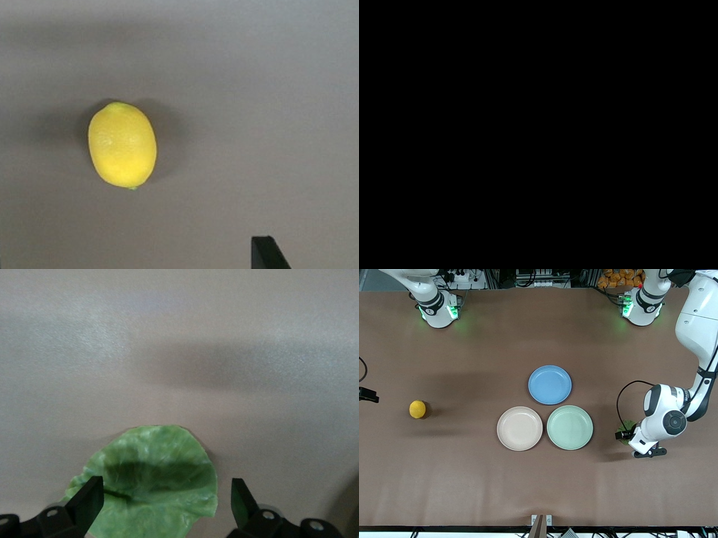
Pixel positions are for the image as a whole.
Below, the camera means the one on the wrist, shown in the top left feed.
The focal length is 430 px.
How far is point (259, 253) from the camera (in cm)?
13.6
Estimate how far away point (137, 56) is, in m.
0.432
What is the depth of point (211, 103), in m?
0.439
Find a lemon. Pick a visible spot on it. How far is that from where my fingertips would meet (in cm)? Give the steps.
Where the fingertips would meet: pixel (126, 242), depth ≈ 16.4 cm
Lemon: pixel (121, 143), depth ≈ 36.9 cm
Ahead = object depth - fingertip depth = 36.9 - 16.4 = 20.5 cm
Right of the fingertips ≈ -1.8 cm
Down from the fingertips ≈ -1.1 cm
Straight-line distance = sqrt(ahead^2 + right^2 + down^2) = sqrt(20.5^2 + (-1.8)^2 + (-1.1)^2) = 20.6 cm
